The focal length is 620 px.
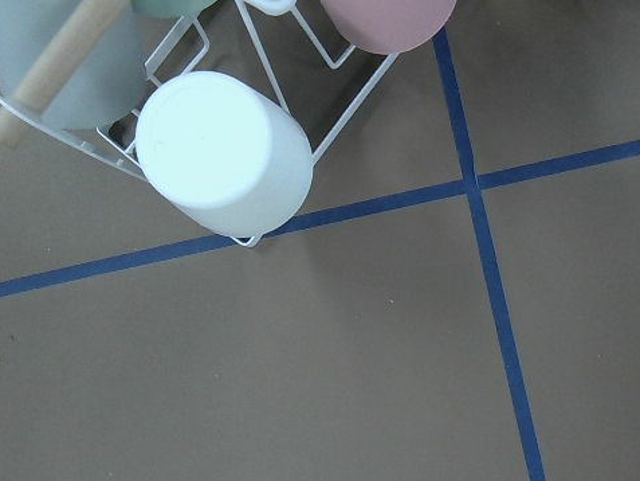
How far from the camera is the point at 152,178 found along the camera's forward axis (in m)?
0.270

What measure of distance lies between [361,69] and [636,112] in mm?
183

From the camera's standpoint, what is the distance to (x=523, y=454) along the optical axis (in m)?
0.390

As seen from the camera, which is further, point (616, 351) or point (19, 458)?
point (19, 458)

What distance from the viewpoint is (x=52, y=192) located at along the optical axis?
451 mm

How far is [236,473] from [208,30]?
0.302 metres

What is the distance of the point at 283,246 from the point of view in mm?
424

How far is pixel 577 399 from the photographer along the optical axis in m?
0.388

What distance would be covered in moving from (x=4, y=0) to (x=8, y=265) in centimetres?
21.8

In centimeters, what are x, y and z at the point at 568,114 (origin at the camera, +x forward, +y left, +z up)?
(40.4, -16.3, 8.2)

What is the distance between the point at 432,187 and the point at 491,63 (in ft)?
0.298

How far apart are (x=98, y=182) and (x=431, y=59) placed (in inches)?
9.56

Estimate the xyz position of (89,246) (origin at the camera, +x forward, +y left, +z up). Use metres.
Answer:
(0.444, 0.159, -0.005)

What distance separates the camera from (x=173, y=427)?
1.392 ft

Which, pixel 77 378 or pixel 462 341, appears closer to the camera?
pixel 462 341

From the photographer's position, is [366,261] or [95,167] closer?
[366,261]

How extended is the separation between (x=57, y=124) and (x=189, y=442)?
0.219 m

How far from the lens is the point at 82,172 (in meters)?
0.449

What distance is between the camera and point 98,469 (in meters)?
0.429

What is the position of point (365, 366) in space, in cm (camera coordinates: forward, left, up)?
(40.9, -3.0, -8.3)

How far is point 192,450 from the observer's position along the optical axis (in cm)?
42.1
